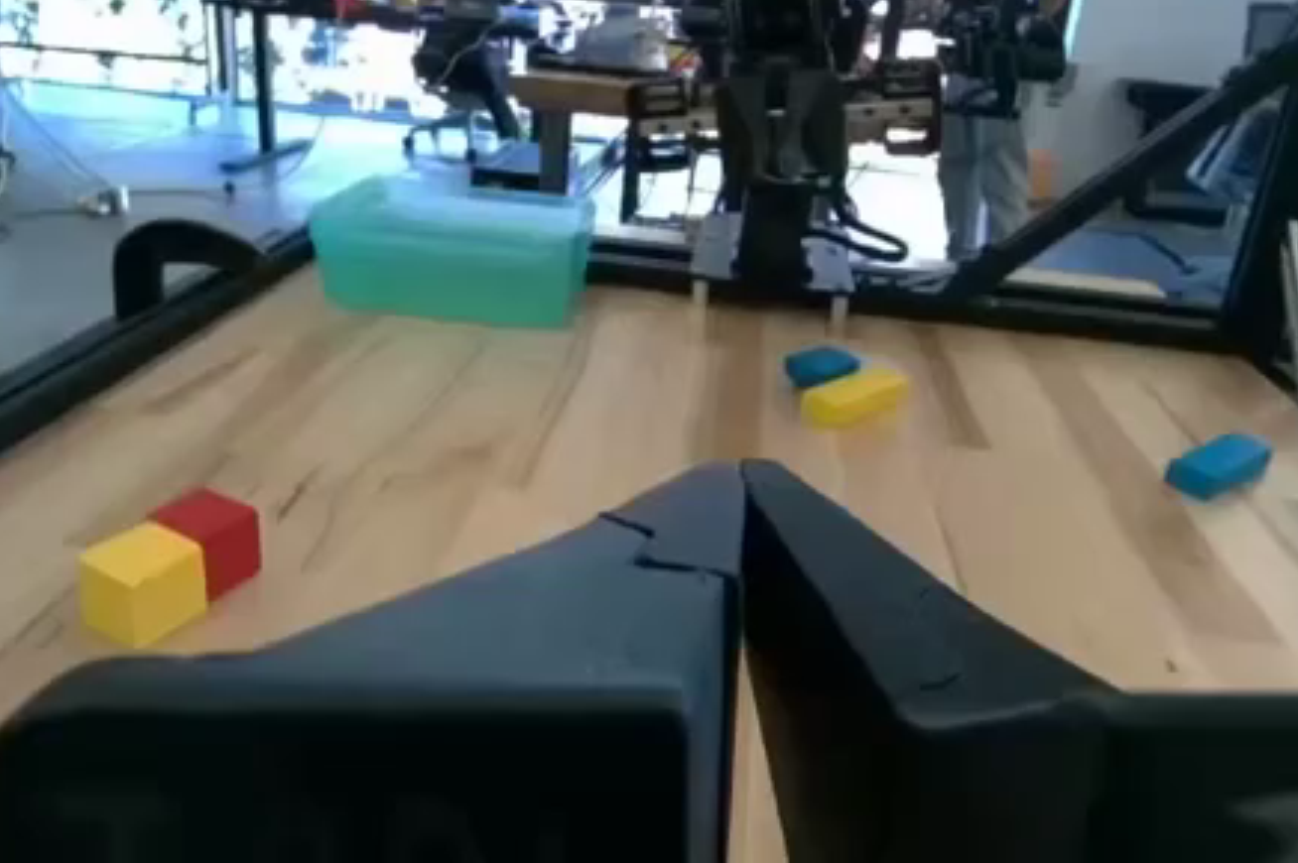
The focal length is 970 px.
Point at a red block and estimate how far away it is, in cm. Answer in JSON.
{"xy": [206, 519], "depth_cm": 37.2}
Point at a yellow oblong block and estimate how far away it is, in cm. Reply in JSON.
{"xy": [867, 391], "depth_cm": 57.8}
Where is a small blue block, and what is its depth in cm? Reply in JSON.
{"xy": [1225, 462], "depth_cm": 52.3}
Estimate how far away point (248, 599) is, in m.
0.374
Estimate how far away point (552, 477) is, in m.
0.480
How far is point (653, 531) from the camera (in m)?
0.085
